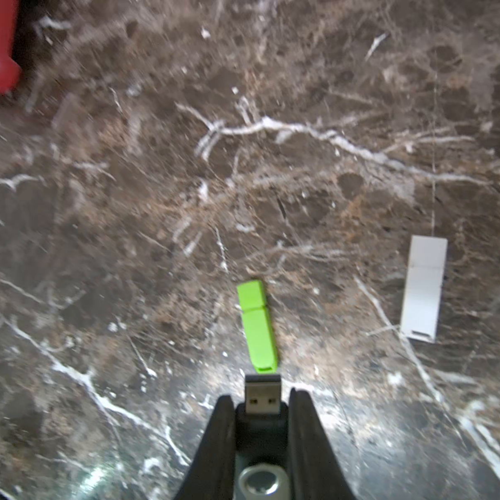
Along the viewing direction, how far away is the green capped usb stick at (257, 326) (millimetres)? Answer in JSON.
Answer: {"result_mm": 197}
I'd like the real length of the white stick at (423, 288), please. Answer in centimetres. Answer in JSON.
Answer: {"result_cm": 5.7}
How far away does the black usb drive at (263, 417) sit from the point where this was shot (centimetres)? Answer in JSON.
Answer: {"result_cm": 8.5}
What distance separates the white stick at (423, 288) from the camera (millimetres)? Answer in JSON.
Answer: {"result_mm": 161}
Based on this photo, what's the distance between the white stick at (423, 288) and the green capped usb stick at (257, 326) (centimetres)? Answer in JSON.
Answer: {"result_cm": 10.7}
